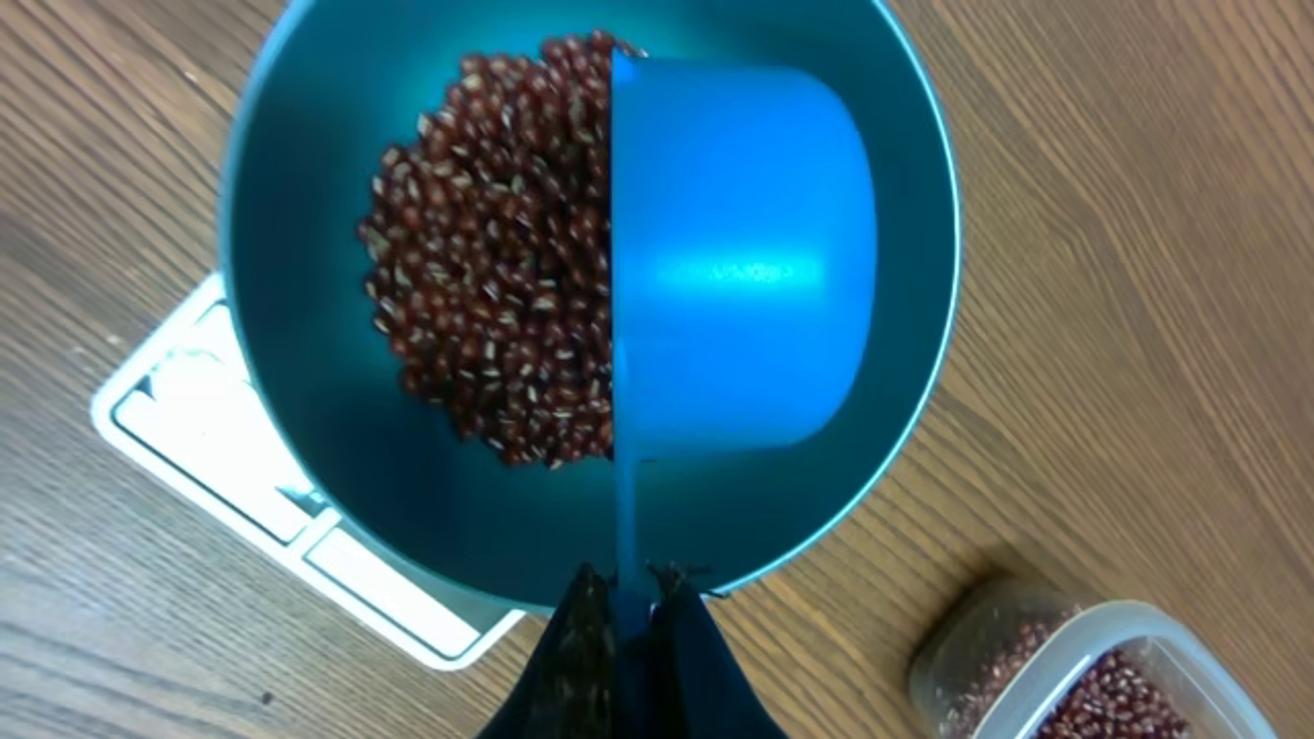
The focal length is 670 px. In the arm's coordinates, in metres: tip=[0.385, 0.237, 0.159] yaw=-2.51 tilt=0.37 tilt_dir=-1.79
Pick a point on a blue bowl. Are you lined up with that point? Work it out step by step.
Blue bowl: pixel (499, 526)
Where the gripper would land: (548, 418)
Gap right in the image: about -0.016 m
Gap up in the image: about -0.024 m
Image right, in the arm's axes = (cos(yaw), sin(yaw)) = (cos(-2.51), sin(-2.51)) = (-0.807, -0.590)
Image up, in the arm's axes = (-sin(yaw), cos(yaw)) = (0.590, -0.807)
Move = gap right * image right + gap up * image up = -0.016 * (-0.807, -0.590) + (-0.024) * (0.590, -0.807) = (-0.001, 0.029) m
Goal = tip + move = (0.385, 0.237) + (-0.001, 0.029) = (0.384, 0.266) m
Distance to move = sqrt((-0.001)^2 + 0.029^2) = 0.029 m
Lined up (within 0.02 m)? 0.029 >= 0.02, so no
